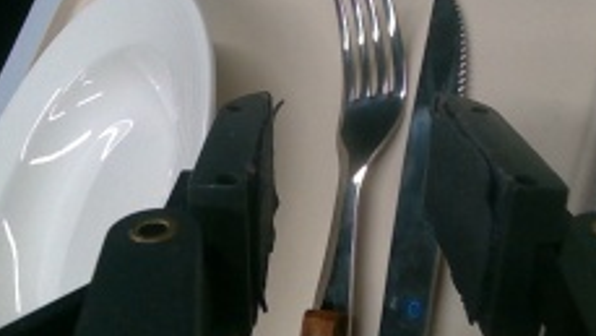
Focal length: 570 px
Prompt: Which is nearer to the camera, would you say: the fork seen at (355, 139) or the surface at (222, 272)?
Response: The surface at (222, 272)

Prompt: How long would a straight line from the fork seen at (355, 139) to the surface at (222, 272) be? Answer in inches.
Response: 3.9 in

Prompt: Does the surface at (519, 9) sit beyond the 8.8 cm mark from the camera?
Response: Yes

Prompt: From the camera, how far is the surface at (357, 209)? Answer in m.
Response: 0.163 m

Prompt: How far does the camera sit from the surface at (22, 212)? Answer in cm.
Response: 29.5 cm

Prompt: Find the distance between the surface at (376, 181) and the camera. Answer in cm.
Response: 16.3 cm

